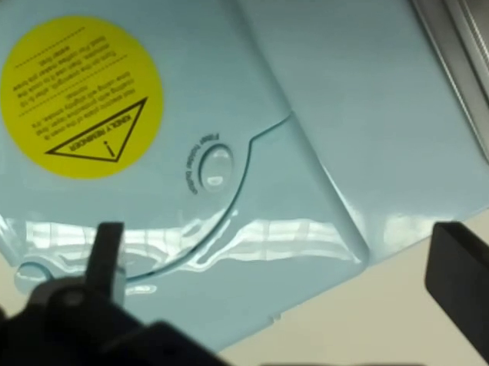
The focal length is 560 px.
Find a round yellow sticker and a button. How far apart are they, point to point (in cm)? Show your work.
Round yellow sticker: pixel (78, 86), depth ≈ 21.8 cm
Button: pixel (218, 161), depth ≈ 22.4 cm
Difference across the image ≈ 6.2 cm
Depth difference = 22.4 − 21.8 = 0.6 cm
Straight-line distance = √(difference across the image² + depth difference²) = √(6.2² + 0.6²) = 6.2 cm
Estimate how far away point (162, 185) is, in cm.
22.8
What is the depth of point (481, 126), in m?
0.23
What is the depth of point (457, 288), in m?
0.14
